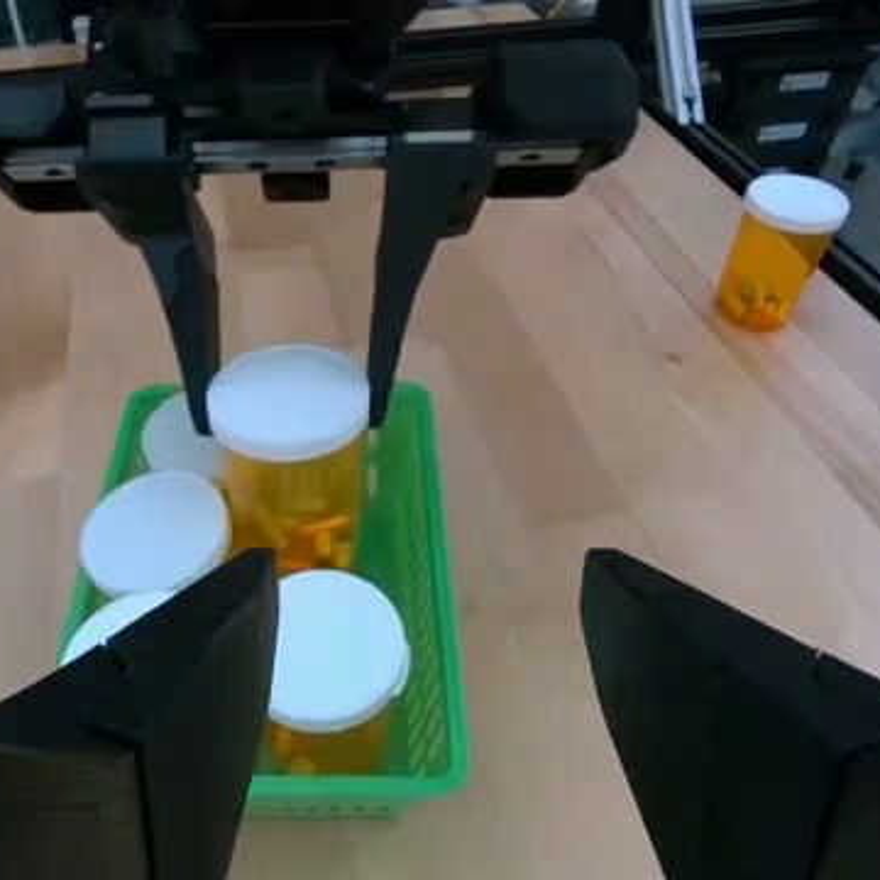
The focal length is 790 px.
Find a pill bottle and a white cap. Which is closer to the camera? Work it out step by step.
Pill bottle: at (795, 206), depth ≈ 37.1 cm
White cap: at (289, 392), depth ≈ 22.0 cm
Depths: 22.0 < 37.1
Answer: white cap
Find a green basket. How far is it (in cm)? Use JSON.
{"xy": [370, 795], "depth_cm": 19.9}
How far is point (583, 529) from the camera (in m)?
0.323
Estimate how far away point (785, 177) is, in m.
0.390
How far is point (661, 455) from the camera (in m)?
0.351
